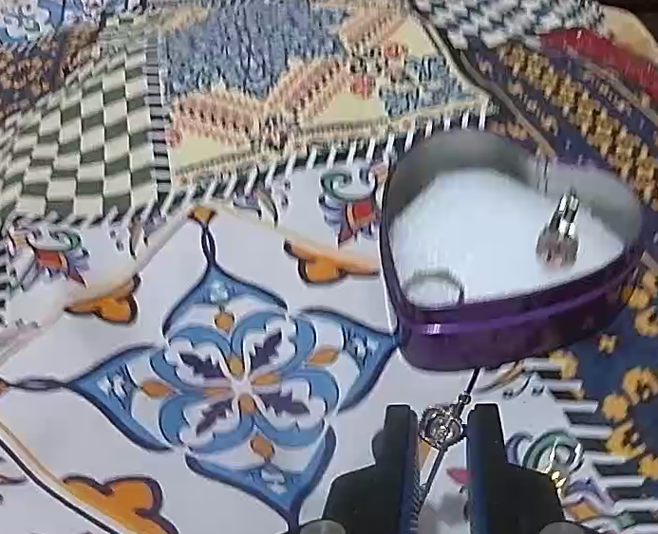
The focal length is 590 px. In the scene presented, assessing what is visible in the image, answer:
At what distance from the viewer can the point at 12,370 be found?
17.5cm

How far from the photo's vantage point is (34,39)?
478 millimetres

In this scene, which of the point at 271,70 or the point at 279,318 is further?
the point at 271,70

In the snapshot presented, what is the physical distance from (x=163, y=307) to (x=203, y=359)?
0.031 metres

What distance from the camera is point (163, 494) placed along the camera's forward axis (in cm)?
15.5

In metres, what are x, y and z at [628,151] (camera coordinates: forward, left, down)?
(0.260, -0.147, -0.059)

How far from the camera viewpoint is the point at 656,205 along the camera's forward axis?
0.232m

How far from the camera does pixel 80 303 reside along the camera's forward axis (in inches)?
8.30

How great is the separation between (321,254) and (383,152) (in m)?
0.068

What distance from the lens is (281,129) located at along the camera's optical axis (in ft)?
0.949

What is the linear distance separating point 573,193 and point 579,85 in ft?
0.406

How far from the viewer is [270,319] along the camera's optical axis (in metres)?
0.222

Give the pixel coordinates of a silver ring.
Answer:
[434,288]

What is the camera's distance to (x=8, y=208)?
25.4cm

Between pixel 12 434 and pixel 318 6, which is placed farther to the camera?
pixel 318 6

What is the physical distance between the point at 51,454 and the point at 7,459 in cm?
1.5

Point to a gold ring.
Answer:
(558, 454)

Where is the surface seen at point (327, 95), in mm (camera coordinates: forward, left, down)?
(302, 3, -91)

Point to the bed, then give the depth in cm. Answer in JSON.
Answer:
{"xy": [253, 274], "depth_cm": 23.9}

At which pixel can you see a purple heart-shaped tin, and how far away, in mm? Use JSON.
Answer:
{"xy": [511, 322], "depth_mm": 180}

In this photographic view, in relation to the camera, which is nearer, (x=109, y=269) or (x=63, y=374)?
(x=63, y=374)

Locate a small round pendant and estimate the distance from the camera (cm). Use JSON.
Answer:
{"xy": [439, 426], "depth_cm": 17.0}
